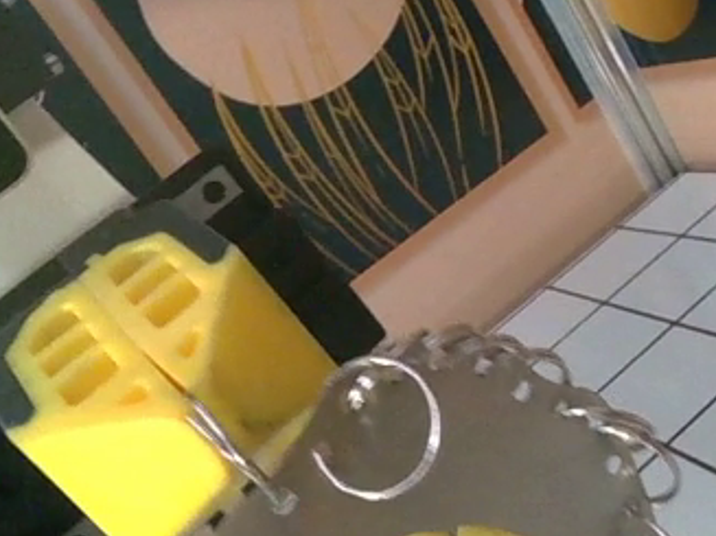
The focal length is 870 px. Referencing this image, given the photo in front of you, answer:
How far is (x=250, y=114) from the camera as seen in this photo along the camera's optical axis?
2.659ft

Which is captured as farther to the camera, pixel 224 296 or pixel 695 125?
pixel 695 125

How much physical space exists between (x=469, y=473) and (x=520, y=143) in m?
0.79

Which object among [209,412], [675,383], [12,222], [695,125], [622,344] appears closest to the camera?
[209,412]

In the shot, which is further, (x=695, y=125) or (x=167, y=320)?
(x=695, y=125)

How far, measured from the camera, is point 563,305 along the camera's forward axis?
796 millimetres

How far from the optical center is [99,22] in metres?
0.76

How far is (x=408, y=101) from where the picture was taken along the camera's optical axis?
2.798 feet

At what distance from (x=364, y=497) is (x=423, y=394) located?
0.77 inches

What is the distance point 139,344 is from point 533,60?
79.8 centimetres

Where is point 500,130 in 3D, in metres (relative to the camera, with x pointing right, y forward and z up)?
(0.148, 0.885, 0.143)

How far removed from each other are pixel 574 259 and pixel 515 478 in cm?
75.4

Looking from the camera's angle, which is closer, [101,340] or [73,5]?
[101,340]

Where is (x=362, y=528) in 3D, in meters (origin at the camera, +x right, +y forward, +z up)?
(0.001, 0.136, -0.041)

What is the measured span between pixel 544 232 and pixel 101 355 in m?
0.79

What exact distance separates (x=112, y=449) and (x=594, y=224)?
0.83 metres

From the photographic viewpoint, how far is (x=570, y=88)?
2.957ft

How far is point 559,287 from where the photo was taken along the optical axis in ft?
2.73

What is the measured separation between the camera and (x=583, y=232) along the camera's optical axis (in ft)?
2.97

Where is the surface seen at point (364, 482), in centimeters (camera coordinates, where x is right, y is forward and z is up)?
(0.1, 14.0, -3.4)

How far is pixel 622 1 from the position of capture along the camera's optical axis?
32.94 inches

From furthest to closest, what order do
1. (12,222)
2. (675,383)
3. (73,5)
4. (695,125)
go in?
1. (695,125)
2. (73,5)
3. (675,383)
4. (12,222)

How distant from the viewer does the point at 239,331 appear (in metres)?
0.15
